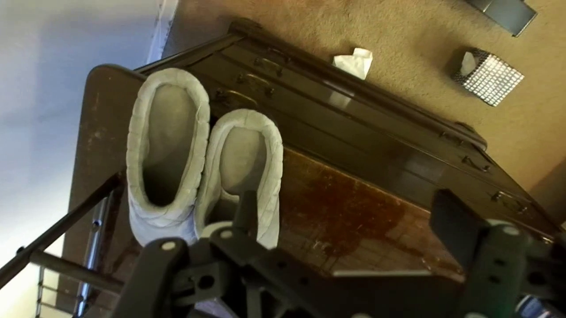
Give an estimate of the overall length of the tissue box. 16.5 centimeters
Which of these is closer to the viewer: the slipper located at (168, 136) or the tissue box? the slipper
